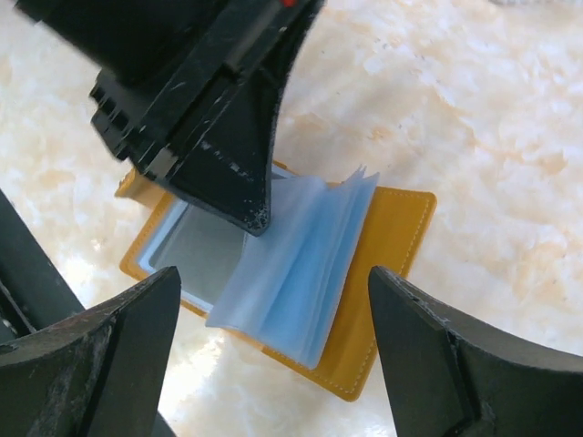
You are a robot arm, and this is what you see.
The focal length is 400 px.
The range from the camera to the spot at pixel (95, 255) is 0.232 m.
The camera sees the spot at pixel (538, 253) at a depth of 0.237 m.
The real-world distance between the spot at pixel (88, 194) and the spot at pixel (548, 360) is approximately 0.250 m.
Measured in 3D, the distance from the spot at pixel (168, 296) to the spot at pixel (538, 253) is 0.216 m.
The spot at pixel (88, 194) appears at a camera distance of 0.245 m.
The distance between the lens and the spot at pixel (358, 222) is 0.201 m.
